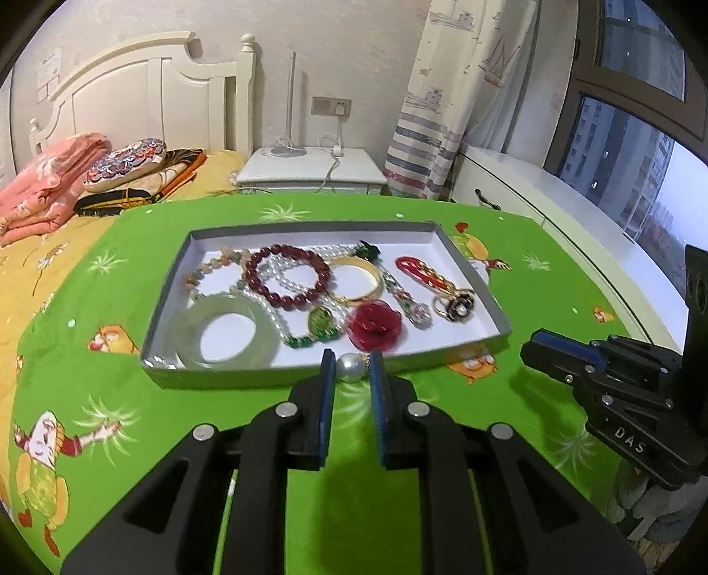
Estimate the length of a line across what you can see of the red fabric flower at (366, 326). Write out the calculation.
Actual size ≈ 4.4 cm
Opposite edges: (347, 326), (402, 326)
Size in the image = 402 - 347 = 55 px
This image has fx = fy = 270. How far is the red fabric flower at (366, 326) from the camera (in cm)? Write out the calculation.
Depth = focal length × actual size / size in the image = 270 × 4.4 / 55 = 21.6 cm
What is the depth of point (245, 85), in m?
0.833
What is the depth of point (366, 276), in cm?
27.4
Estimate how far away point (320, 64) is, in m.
0.869
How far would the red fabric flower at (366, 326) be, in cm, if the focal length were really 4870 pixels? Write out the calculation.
Depth = focal length × actual size / size in the image = 4870 × 4.4 / 55 = 389.6 cm
